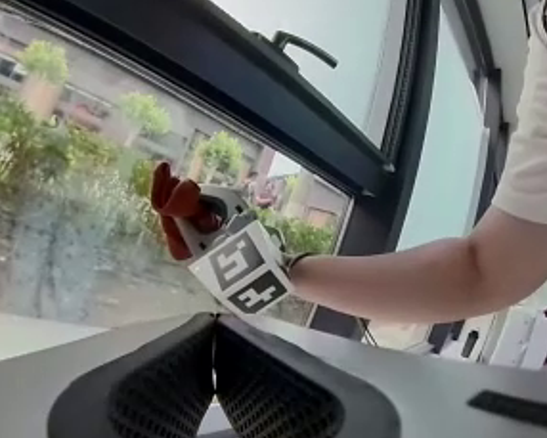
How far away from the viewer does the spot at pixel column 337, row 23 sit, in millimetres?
572 mm
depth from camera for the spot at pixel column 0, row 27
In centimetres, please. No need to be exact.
20 cm
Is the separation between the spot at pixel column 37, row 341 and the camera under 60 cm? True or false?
true
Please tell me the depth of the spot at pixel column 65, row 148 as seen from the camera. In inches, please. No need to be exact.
13 in
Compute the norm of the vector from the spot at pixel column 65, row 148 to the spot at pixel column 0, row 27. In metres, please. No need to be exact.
0.19 m
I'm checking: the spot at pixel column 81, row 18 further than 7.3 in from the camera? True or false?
true
